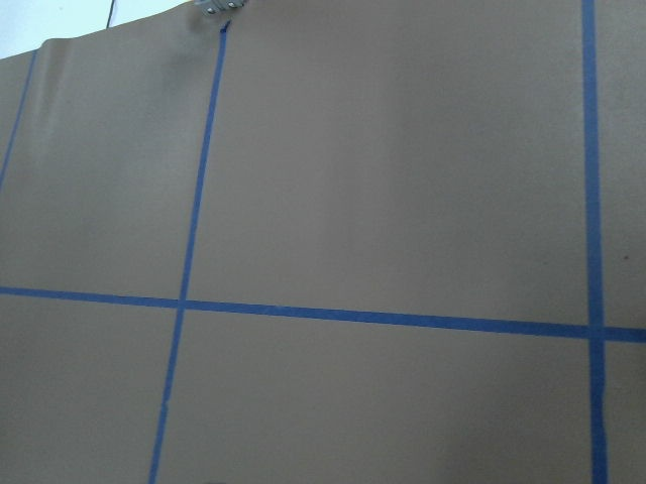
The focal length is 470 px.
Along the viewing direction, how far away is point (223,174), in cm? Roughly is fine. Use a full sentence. Relative to the camera, point (223,174) sits at a depth of 53 centimeters.
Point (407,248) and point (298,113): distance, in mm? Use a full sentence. Point (407,248) and point (298,113) sit about 199 millimeters from each other.
